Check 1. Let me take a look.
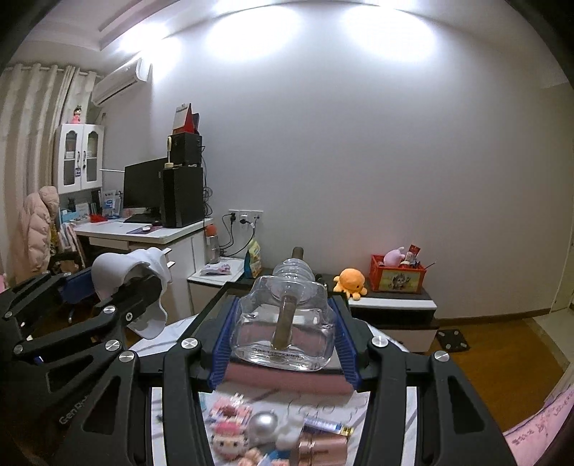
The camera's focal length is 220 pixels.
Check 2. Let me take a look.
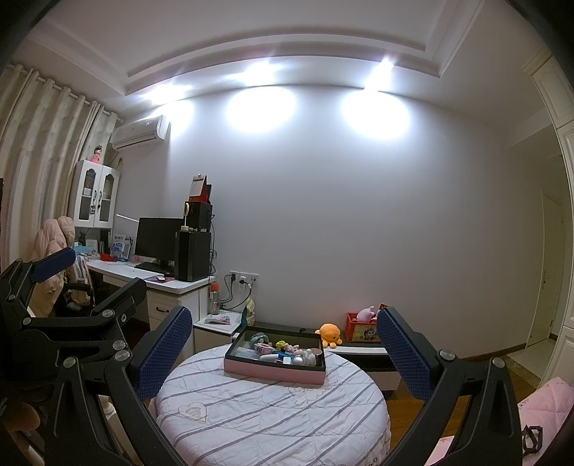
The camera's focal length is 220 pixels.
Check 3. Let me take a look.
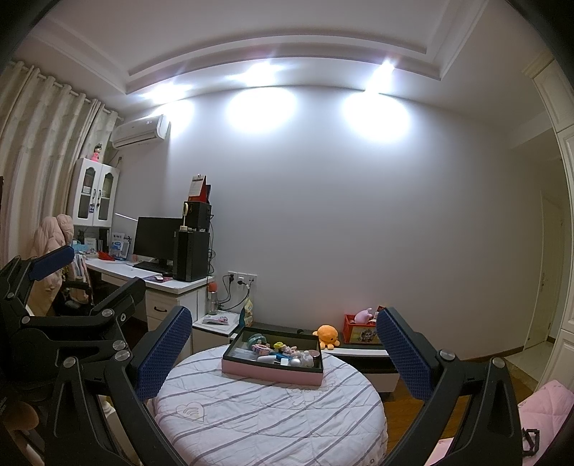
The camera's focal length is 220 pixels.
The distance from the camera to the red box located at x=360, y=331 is 141 cm.
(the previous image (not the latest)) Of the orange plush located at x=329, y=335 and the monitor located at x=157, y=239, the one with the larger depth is the monitor.
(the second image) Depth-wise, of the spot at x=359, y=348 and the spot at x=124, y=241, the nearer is the spot at x=359, y=348.
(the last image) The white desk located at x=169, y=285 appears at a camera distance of 131 cm.
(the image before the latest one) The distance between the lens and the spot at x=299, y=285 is 169 cm.
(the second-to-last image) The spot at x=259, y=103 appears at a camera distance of 175 cm.
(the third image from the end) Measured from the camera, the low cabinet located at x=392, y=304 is 105 cm away.
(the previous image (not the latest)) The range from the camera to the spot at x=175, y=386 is 41 cm.
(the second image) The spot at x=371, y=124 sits 160 cm from the camera.
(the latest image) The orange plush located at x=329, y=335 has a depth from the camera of 136 cm.
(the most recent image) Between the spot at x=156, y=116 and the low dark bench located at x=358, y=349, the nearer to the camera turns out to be the low dark bench located at x=358, y=349.
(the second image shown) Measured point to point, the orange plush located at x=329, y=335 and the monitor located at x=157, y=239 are 157 cm apart.
